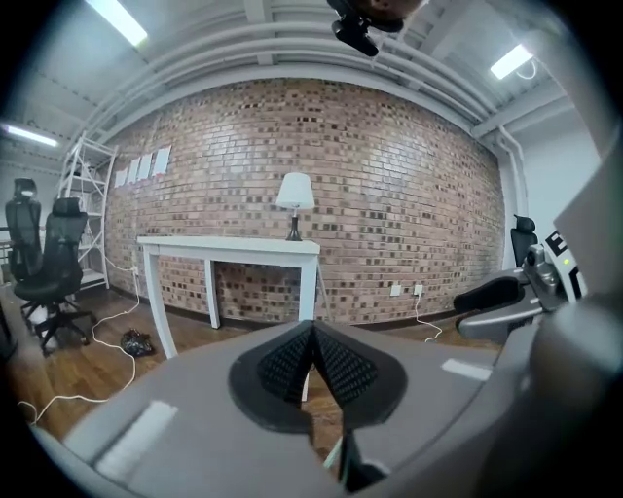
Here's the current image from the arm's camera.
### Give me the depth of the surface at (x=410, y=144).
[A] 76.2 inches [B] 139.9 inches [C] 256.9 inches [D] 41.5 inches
D

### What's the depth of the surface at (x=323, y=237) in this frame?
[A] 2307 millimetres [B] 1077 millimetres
B

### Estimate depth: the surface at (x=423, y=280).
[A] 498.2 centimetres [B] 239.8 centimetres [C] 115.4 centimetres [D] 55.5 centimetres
C

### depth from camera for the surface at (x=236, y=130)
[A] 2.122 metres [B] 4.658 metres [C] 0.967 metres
C

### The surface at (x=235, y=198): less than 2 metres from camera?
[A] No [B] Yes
B

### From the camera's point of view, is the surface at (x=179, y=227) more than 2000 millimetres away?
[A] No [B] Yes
A

